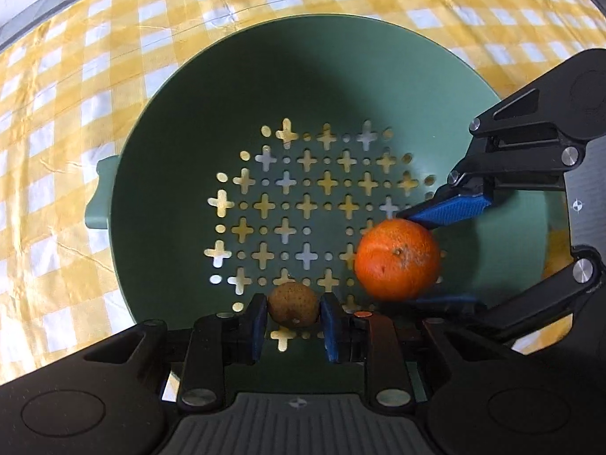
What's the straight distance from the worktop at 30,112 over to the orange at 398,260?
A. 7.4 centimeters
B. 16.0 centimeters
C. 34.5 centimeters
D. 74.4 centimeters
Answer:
C
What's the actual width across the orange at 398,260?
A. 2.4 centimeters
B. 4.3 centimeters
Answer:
B
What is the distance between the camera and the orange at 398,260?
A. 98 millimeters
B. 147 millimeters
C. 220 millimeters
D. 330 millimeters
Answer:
B
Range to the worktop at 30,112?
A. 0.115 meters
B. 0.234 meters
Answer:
B
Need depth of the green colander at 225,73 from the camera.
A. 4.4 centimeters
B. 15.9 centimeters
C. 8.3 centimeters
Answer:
B
